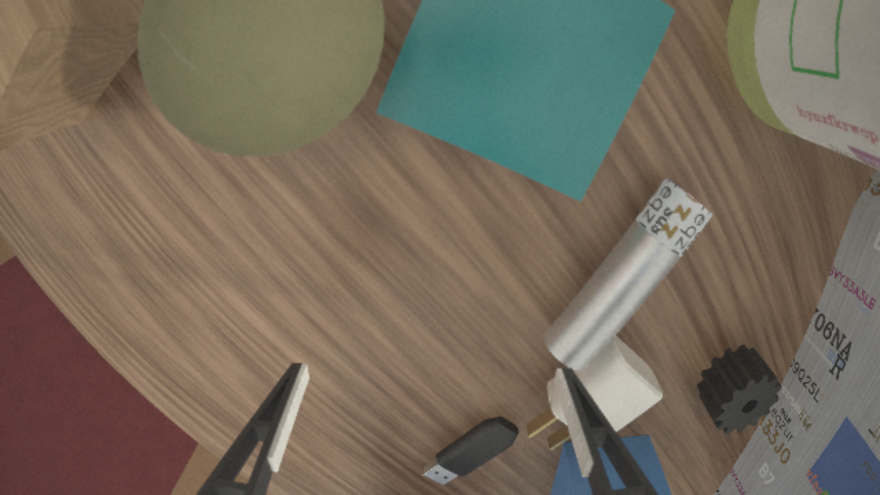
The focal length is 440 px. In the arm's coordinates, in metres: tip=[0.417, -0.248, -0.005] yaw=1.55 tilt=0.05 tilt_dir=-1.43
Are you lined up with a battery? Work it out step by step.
Battery: at (627, 275)
Going straight down, the gripper lands at: (436, 328)
Offset right in the image ≈ 0.056 m
Offset up in the image ≈ 0.031 m
Image right, in the arm's axes = (cos(yaw), sin(yaw)) = (cos(1.55), sin(1.55)) = (0.021, 1.000)
Image up, in the arm's axes = (-sin(yaw), cos(yaw)) = (-1.000, 0.021)
Move = offset right × image right + offset up × image up = 0.056 × (0.021, 1.000) + 0.031 × (-1.000, 0.021) = (-0.030, 0.057) m
Target = tip + move = (0.417, -0.248) + (-0.030, 0.057) = (0.387, -0.191) m
Distance to move = √((-0.030)² + 0.057²) = 0.064 m
Lined up (within 0.02 m)? 0.064 ≥ 0.02, so no
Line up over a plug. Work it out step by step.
Plug: at (472, 450)
Going straight down, the gripper lands at: (436, 328)
Offset right in the image ≈ 0.016 m
Offset up in the image ≈ -0.056 m
Image right, in the arm's axes = (cos(yaw), sin(yaw)) = (cos(1.55), sin(1.55)) = (0.021, 1.000)
Image up, in the arm's axes = (-sin(yaw), cos(yaw)) = (-1.000, 0.021)
Move = offset right × image right + offset up × image up = 0.016 × (0.021, 1.000) + (-0.056) × (-1.000, 0.021) = (0.056, 0.015) m
Target = tip + move = (0.417, -0.248) + (0.056, 0.015) = (0.473, -0.233) m
Distance to move = √(0.056² + 0.015²) = 0.058 m
Lined up already (within 0.02 m)? 0.058 ≥ 0.02, so no
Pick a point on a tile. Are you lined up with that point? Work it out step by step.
Tile: at (527, 80)
Going straight down, the gripper lands at: (436, 328)
Offset right in the image ≈ 0.023 m
Offset up in the image ≈ 0.083 m
Image right, in the arm's axes = (cos(yaw), sin(yaw)) = (cos(1.55), sin(1.55)) = (0.021, 1.000)
Image up, in the arm's axes = (-sin(yaw), cos(yaw)) = (-1.000, 0.021)
Move = offset right × image right + offset up × image up = 0.023 × (0.021, 1.000) + 0.083 × (-1.000, 0.021) = (-0.083, 0.025) m
Target = tip + move = (0.417, -0.248) + (-0.083, 0.025) = (0.334, -0.223) m
Distance to move = √((-0.083)² + 0.025²) = 0.087 m
Lined up (within 0.02 m)? 0.087 ≥ 0.02, so no
